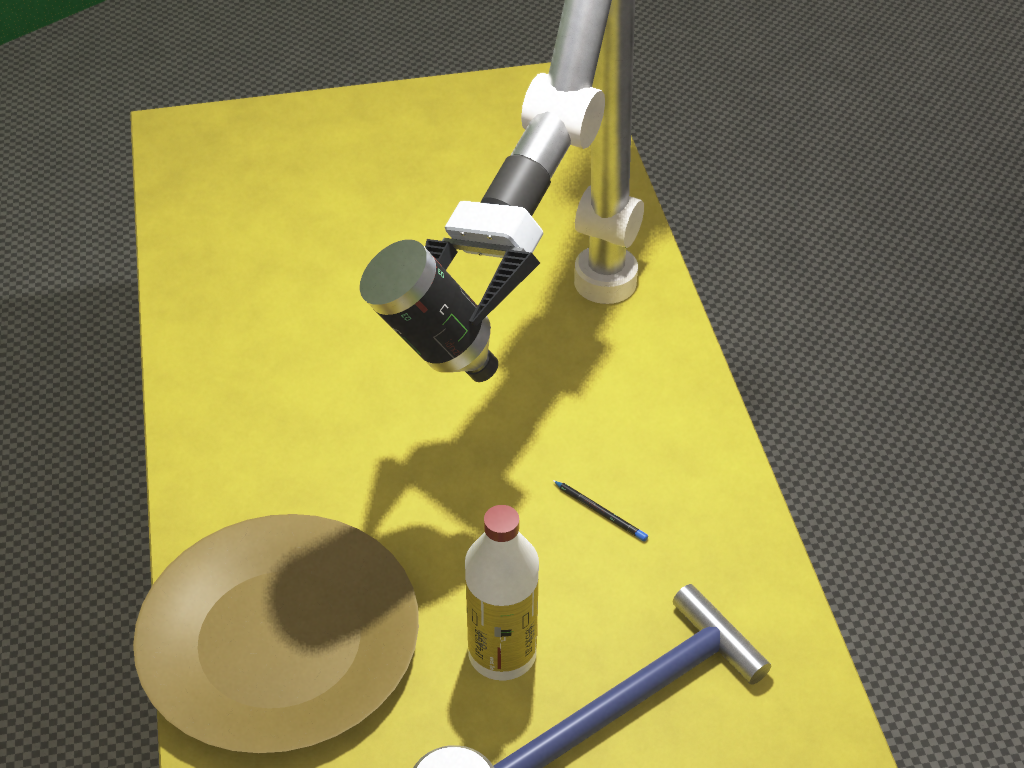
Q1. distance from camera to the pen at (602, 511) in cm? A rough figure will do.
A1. 151 centimetres.

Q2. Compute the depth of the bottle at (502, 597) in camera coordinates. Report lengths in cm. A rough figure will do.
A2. 128 centimetres.

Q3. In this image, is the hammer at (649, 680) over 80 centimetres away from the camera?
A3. Yep.

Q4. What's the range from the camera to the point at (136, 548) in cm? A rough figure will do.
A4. 250 centimetres.

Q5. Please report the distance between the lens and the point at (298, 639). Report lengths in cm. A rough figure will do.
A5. 140 centimetres.

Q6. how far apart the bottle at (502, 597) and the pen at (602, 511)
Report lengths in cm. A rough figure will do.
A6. 25 centimetres.

